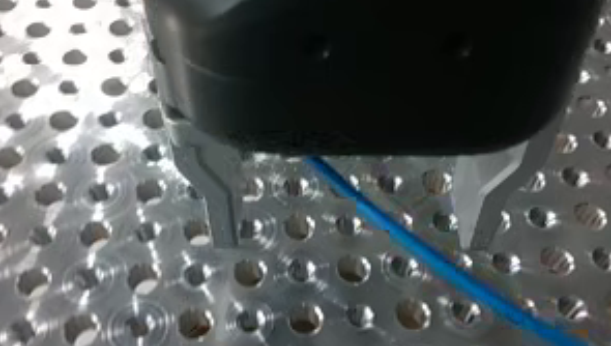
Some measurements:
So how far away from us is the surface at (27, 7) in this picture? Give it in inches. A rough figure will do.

Roughly 9in from the viewpoint.

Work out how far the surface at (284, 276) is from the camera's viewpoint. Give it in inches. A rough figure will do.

It's about 7in away.

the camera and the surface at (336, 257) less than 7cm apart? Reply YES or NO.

NO.

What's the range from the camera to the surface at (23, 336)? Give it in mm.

Estimated at 158mm.

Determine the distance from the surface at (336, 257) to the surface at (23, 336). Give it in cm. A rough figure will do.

Roughly 8cm.

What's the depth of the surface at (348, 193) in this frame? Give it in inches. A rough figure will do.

I'd estimate 7in.

